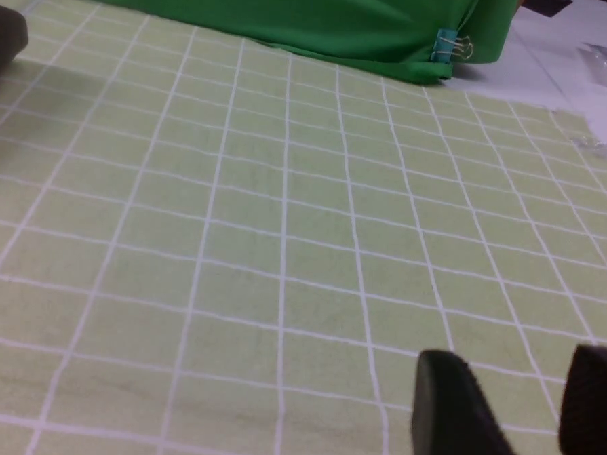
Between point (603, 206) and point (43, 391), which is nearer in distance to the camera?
point (43, 391)

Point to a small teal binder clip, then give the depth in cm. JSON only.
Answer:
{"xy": [445, 46], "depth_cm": 59.3}

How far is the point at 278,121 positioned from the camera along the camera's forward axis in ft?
1.619

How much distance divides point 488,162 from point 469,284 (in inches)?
6.82

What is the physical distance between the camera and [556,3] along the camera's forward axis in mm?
1069

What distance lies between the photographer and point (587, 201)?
0.507 metres

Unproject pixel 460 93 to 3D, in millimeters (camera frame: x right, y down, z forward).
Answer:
(159, -136, 631)

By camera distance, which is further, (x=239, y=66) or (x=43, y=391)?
(x=239, y=66)

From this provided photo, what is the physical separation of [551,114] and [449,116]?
0.444 ft

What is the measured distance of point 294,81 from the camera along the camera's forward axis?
0.562 metres

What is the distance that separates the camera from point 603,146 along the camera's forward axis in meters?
0.608

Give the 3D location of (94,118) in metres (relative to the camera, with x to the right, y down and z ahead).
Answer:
(-0.148, -0.077, 0.434)

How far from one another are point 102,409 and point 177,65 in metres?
0.350

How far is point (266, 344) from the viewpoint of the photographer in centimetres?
30.6

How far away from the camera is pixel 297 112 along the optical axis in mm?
512

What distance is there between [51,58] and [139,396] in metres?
0.329

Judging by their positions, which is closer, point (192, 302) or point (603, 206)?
point (192, 302)

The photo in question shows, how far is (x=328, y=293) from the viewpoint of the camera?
34.6 centimetres
